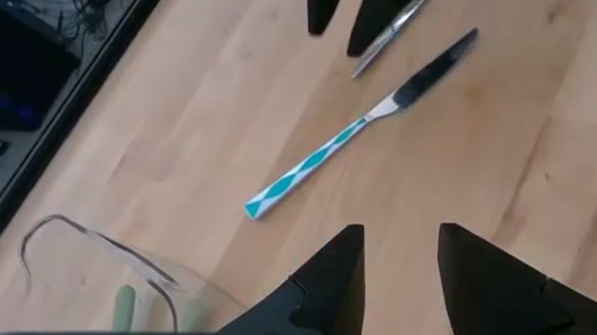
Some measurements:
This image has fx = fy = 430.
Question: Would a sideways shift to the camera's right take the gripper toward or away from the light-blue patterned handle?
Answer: away from

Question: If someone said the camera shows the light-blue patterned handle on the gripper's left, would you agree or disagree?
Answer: agree

